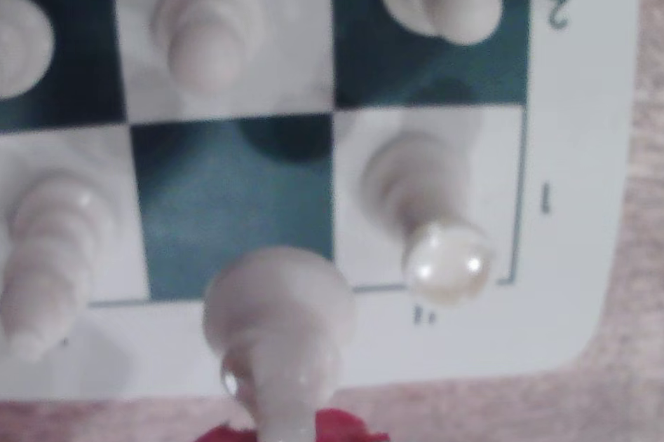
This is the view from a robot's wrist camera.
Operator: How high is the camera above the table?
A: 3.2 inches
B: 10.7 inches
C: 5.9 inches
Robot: C
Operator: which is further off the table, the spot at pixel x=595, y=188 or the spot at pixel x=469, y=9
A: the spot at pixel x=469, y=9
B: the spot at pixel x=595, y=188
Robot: A
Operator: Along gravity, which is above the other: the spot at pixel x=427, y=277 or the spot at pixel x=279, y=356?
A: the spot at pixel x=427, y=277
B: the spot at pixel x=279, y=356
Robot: B
